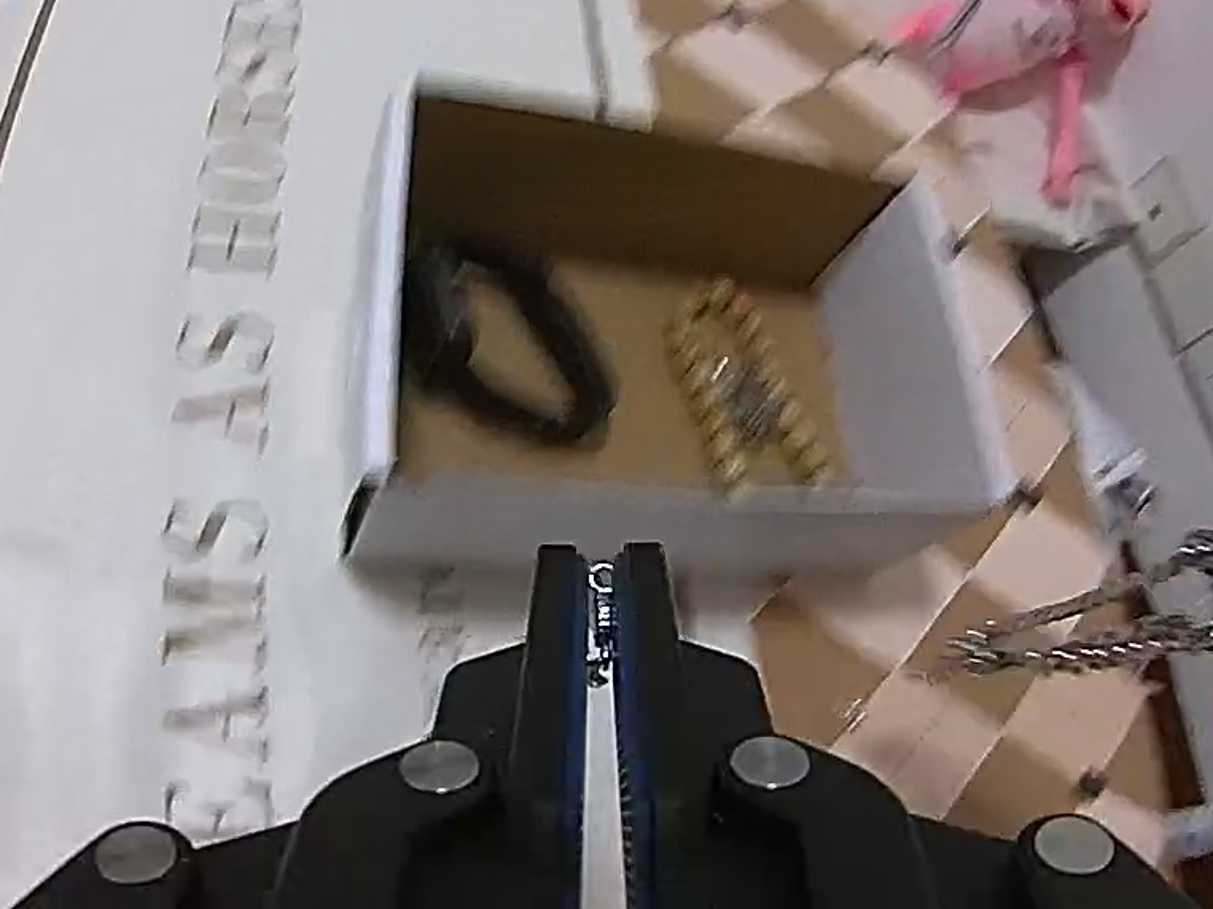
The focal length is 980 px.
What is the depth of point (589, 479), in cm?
30.3
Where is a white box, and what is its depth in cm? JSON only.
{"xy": [842, 265], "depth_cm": 35.5}
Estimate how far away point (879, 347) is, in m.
0.331
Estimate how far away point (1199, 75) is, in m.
0.780
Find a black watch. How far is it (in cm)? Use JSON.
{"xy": [436, 273], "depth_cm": 28.4}
